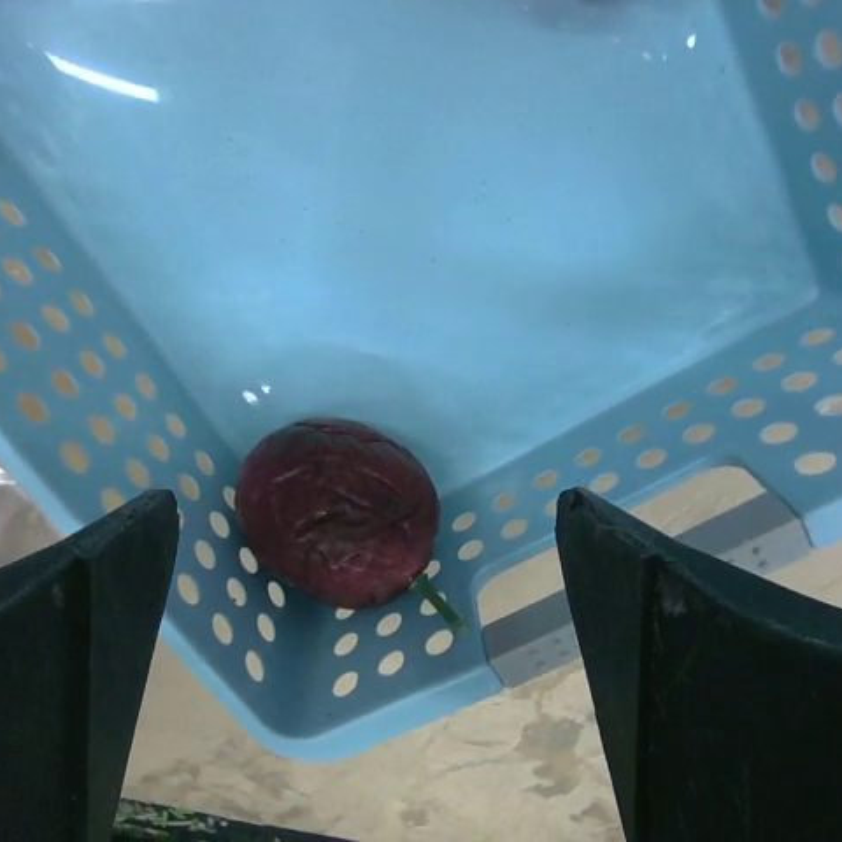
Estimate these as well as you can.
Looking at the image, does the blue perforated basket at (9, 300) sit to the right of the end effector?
No.
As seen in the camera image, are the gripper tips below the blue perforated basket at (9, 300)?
Yes.
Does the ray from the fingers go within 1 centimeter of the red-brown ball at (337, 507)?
No.
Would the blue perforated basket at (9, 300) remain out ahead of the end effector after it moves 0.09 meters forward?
No.
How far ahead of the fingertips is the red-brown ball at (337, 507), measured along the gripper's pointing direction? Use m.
Approx. 0.017 meters.
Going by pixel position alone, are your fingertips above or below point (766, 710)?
Above.
